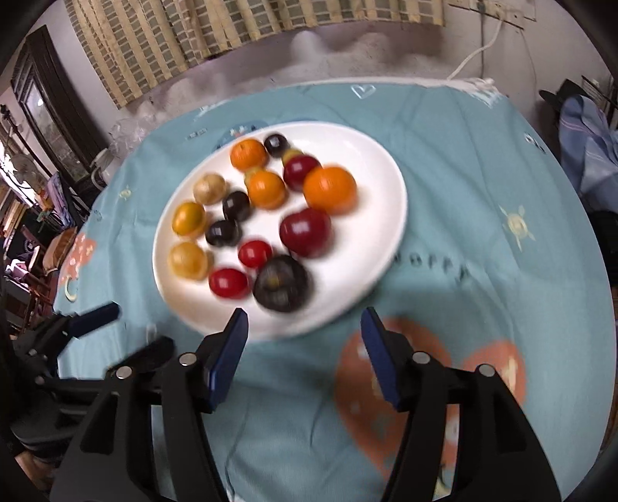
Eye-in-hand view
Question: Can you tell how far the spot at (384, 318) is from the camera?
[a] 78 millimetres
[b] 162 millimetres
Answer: b

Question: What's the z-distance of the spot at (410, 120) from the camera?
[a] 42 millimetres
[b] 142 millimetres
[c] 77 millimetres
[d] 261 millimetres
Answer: d

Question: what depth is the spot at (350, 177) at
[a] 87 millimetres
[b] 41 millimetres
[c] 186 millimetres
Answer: c

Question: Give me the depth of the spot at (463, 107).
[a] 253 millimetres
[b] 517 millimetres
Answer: a

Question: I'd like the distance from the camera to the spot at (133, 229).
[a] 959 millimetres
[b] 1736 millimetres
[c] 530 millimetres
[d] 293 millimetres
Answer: d

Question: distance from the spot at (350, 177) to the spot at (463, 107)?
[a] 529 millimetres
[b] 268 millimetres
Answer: b

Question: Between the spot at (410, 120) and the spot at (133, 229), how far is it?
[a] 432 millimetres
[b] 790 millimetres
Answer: a

